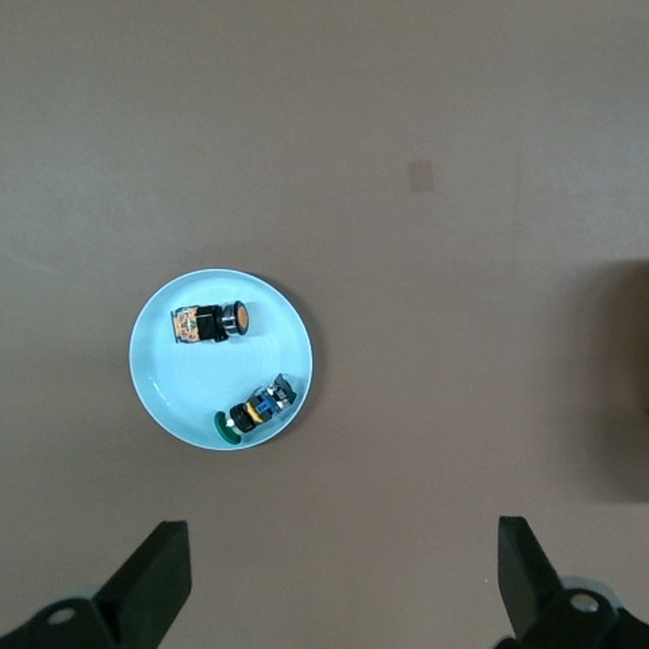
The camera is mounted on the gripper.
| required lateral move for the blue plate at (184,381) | Left |
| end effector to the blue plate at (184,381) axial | 382 millimetres |
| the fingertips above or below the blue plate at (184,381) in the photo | Below |
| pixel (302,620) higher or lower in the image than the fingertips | Lower |
